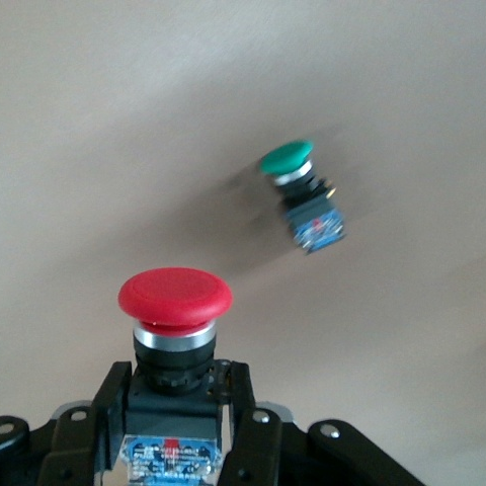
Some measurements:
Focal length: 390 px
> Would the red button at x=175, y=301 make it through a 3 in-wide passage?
Yes
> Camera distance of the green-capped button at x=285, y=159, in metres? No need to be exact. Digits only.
0.27
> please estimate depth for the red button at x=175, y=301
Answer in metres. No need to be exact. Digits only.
0.13
